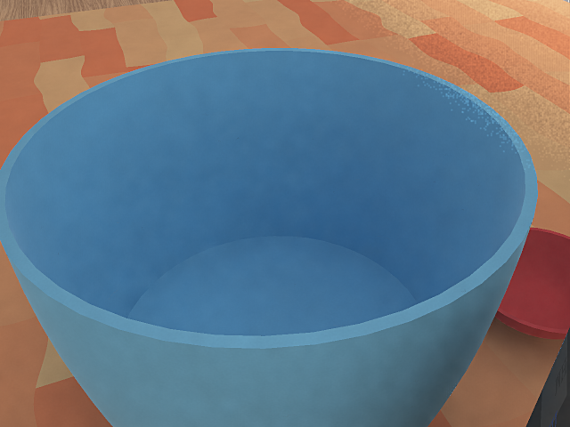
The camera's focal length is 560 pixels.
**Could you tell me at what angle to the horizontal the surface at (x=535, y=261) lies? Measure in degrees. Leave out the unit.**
43

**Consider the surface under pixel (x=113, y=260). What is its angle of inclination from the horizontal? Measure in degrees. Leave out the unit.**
79

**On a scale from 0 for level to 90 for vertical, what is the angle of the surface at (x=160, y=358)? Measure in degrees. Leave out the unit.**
89

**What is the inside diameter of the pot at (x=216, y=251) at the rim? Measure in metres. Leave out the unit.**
0.237

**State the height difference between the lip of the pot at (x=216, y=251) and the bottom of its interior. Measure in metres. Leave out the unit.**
0.142

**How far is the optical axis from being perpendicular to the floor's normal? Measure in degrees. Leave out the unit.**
38

